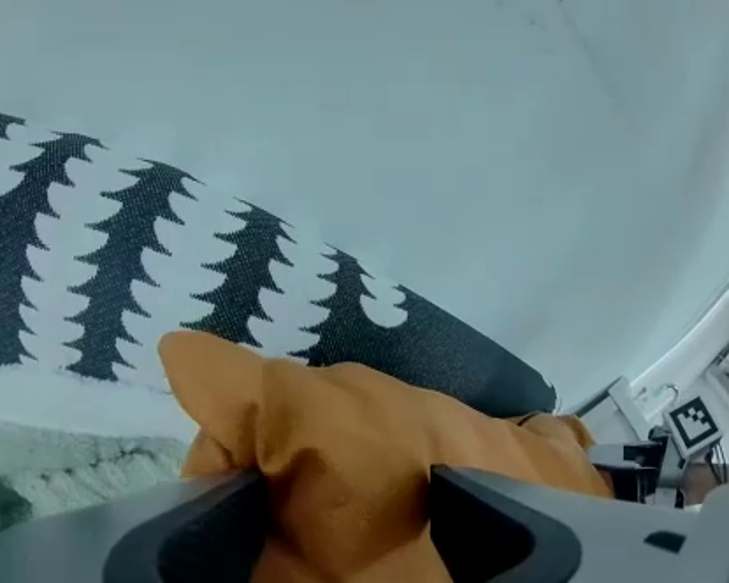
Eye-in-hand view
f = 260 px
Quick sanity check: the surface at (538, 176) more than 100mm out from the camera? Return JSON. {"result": true}
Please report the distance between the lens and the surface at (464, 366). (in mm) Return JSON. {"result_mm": 252}
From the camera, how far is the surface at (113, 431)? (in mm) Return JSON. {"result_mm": 106}
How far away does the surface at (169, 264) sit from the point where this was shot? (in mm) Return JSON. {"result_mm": 121}
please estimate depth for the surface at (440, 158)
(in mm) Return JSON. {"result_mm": 196}
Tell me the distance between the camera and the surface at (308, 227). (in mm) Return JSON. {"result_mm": 199}
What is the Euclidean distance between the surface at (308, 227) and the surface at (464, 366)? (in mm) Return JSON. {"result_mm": 196}
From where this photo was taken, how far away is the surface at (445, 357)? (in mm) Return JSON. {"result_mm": 233}
